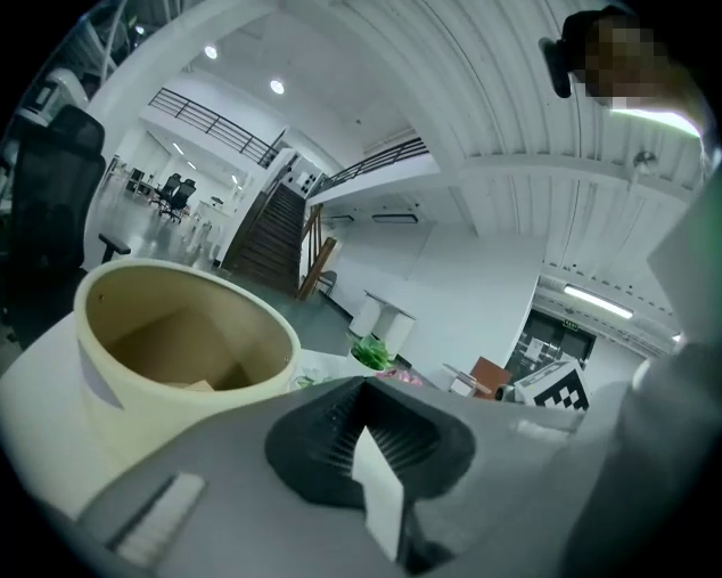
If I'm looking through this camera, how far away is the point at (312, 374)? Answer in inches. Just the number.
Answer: 11.1
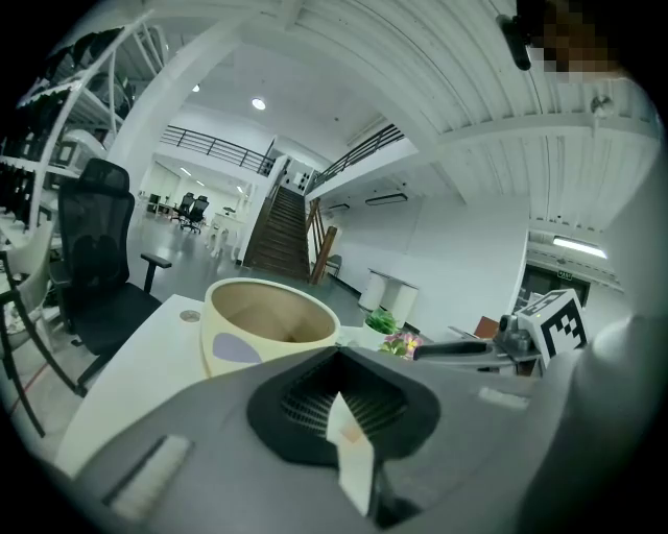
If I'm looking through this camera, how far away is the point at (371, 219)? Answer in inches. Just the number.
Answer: 148.0
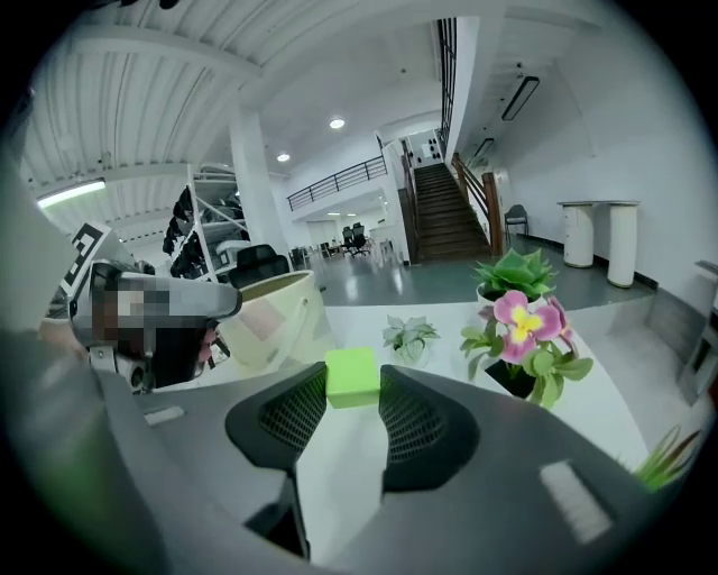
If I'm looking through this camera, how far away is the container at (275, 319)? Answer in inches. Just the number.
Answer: 7.6
